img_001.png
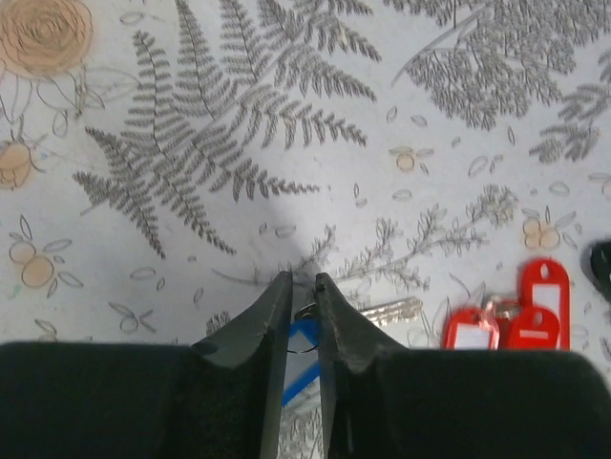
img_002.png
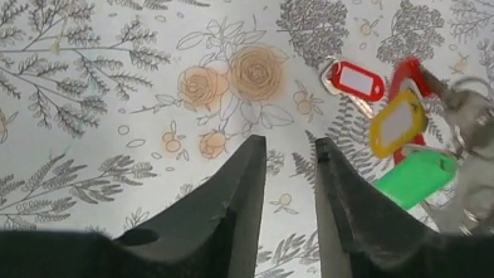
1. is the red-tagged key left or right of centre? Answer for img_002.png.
right
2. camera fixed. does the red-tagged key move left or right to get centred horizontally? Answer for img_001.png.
left
